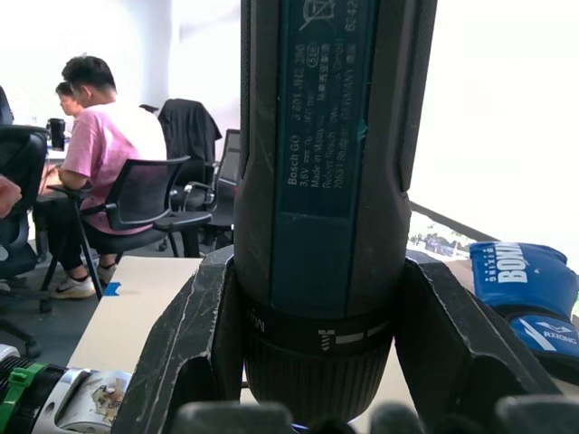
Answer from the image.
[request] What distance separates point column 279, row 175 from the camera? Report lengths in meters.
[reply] That's 0.063m.
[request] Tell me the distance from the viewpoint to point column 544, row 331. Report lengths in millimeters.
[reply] Its depth is about 466mm.
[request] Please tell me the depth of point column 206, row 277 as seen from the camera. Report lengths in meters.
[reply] Estimated at 0.073m.
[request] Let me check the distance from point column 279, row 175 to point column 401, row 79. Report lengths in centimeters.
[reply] Roughly 2.6cm.
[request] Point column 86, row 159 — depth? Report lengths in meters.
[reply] 1.422m from the camera.
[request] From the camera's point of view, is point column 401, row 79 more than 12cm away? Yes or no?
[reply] no
